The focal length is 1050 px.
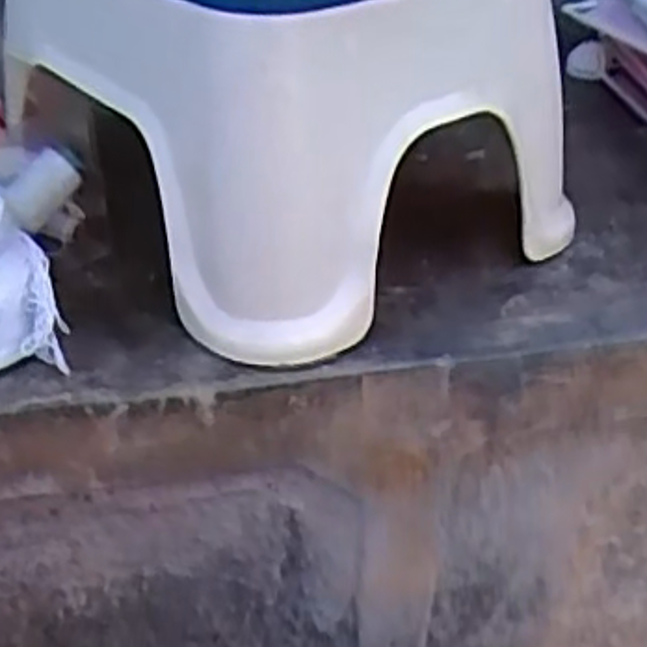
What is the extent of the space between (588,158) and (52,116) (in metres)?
0.349

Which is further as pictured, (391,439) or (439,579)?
(439,579)

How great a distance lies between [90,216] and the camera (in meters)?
0.647

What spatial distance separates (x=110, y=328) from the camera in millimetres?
588

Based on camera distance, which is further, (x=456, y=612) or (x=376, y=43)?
(x=456, y=612)

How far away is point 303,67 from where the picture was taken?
53.1 cm

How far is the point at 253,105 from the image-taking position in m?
0.564

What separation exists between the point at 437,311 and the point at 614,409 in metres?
0.116

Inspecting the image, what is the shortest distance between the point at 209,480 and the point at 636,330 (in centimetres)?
24.6

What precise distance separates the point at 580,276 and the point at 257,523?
23.4cm

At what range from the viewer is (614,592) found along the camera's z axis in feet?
2.357

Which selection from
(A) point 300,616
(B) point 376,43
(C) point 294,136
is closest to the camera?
(B) point 376,43

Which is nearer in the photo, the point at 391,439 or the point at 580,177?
the point at 391,439

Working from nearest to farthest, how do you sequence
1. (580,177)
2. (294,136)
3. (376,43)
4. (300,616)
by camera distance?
(376,43) → (294,136) → (300,616) → (580,177)

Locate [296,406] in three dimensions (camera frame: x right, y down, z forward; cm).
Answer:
(-1.4, 4.3, 53.7)

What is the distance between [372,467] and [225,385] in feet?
0.318

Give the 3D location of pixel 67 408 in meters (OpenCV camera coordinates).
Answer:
(-0.127, 0.042, 0.517)

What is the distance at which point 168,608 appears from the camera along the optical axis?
627mm

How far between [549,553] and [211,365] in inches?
10.57

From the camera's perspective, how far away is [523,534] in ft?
2.135

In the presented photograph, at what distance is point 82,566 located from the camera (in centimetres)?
59.0

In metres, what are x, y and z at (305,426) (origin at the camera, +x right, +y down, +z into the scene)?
(-0.009, 0.054, 0.542)

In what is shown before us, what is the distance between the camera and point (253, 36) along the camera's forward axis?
512 mm
